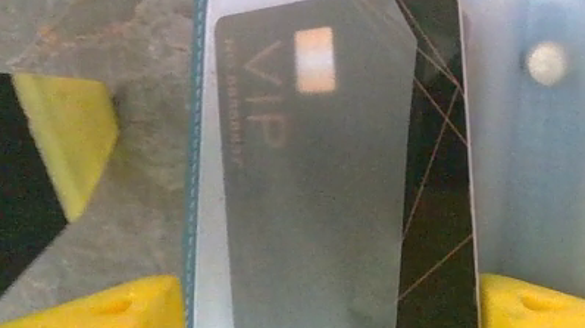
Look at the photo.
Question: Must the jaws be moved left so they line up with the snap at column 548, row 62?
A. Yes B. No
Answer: B

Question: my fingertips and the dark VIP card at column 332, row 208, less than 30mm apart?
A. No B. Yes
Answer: B

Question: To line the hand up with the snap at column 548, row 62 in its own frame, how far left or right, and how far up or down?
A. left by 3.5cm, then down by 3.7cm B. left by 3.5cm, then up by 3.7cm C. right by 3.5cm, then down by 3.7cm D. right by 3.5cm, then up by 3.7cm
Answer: D

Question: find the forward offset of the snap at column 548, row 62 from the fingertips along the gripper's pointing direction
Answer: 1.3cm

